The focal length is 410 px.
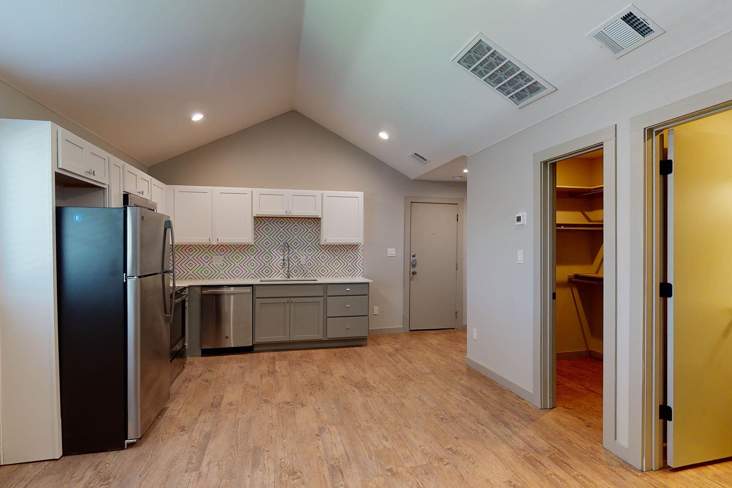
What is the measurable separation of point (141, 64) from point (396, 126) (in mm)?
2634

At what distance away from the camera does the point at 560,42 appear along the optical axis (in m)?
2.46

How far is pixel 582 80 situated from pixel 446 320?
4450mm

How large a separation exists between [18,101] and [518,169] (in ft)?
12.6

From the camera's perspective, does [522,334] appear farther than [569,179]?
No

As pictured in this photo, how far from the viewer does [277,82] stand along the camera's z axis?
4.53 m

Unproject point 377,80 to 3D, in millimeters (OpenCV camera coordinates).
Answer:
(112, -1578, 3938)

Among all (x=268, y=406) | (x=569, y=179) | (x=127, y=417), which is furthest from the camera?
(x=569, y=179)

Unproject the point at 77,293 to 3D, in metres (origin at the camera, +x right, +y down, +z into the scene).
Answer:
(-1.84, 0.32, 2.63)

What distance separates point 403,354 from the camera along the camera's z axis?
5.06 m

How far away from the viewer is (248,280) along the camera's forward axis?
215 inches

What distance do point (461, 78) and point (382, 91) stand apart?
105cm

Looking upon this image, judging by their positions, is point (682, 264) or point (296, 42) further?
point (296, 42)

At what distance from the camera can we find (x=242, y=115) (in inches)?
201

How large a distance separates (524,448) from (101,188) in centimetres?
363

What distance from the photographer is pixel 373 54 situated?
3554 millimetres

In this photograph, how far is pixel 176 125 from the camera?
444 centimetres

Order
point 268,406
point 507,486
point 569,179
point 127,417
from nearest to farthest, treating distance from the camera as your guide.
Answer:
1. point 507,486
2. point 127,417
3. point 268,406
4. point 569,179

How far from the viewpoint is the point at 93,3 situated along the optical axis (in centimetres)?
225

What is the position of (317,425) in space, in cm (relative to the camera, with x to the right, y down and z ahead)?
(-36, 137, 307)

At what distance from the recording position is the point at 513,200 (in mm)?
3773

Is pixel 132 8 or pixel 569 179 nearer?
pixel 132 8

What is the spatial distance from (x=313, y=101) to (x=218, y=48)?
2.08m
